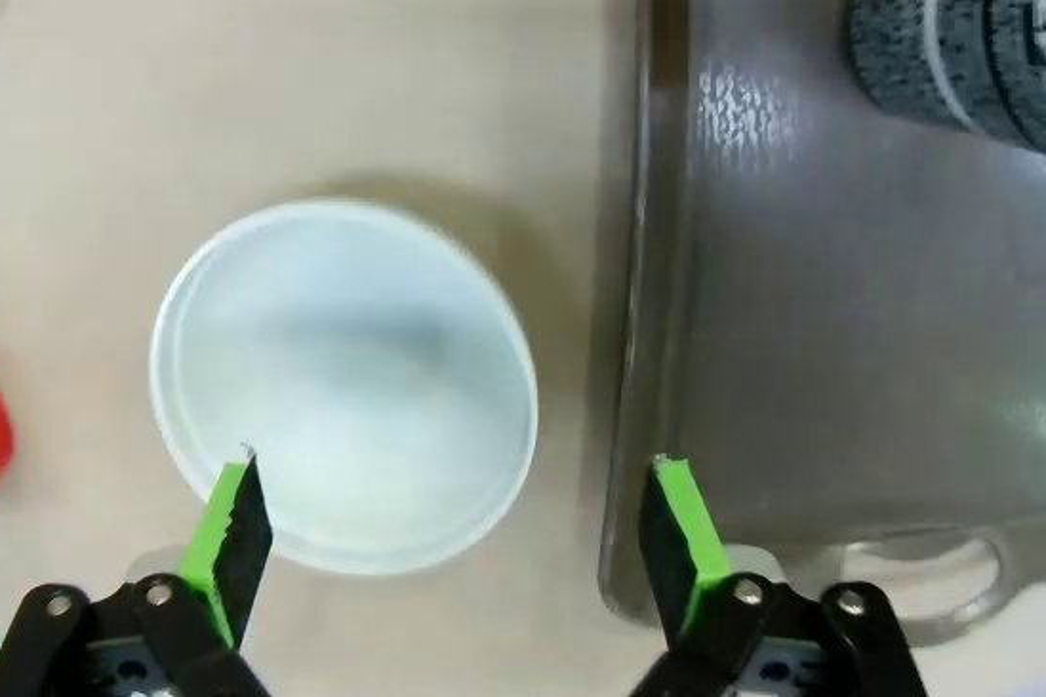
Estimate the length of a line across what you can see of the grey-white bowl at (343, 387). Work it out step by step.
Real span ≈ 11.2 cm
Edges: (184, 267), (513, 502)
Span in the image = √((513 − 184)² + (502 − 267)²) = 404 px
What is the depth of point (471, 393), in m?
0.23
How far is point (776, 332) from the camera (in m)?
0.21
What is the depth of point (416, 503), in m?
0.23
